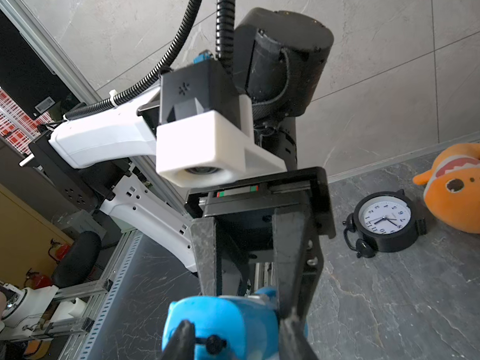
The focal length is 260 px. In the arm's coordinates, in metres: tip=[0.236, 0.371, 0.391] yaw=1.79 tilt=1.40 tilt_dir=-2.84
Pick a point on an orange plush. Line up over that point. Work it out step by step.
Orange plush: pixel (475, 196)
Spot straight below the gripper: (241, 330)
Error right in the image ≈ 0.242 m
Error up in the image ≈ 0.245 m
Image right, in the arm's axes = (cos(yaw), sin(yaw)) = (cos(1.79), sin(1.79)) = (-0.217, 0.976)
Image up, in the arm's axes = (-sin(yaw), cos(yaw)) = (-0.976, -0.217)
Move = error right · image right + error up · image up = 0.242 · (-0.217, 0.976) + 0.245 · (-0.976, -0.217) = (-0.292, 0.183) m
Target = tip + move = (0.236, 0.371) + (-0.292, 0.183) = (-0.056, 0.554) m
Distance to move = √((-0.292)² + 0.183²) = 0.345 m
Lined up before moving (within 0.02 m)? 0.345 ≥ 0.02, so no
